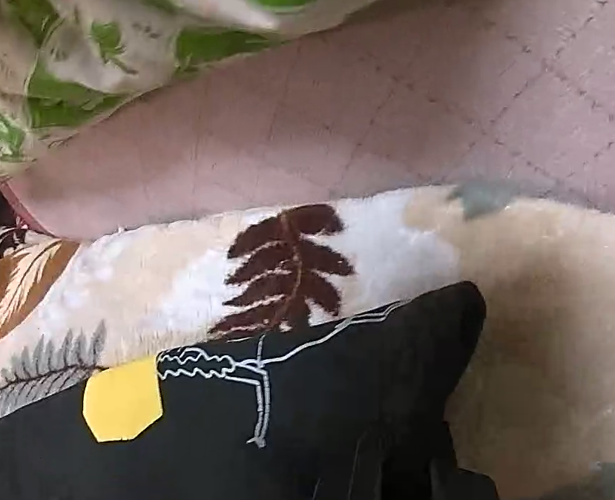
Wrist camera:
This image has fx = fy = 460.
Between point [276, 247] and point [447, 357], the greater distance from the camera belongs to point [276, 247].
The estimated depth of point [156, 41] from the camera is 10.1 centimeters.
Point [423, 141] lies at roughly 15.6 centimeters from the camera.
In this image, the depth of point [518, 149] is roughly 14.0 centimeters.
